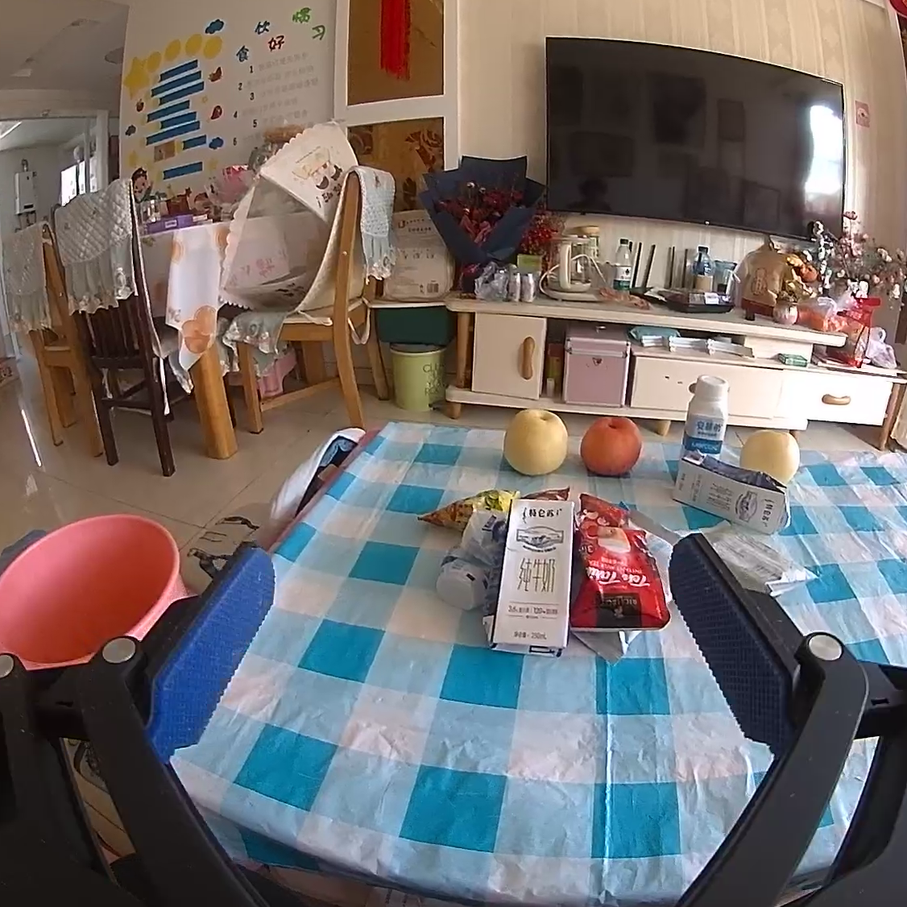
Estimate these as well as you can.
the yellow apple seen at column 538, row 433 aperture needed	8 cm
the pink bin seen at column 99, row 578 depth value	39 cm
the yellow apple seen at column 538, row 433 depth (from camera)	58 cm
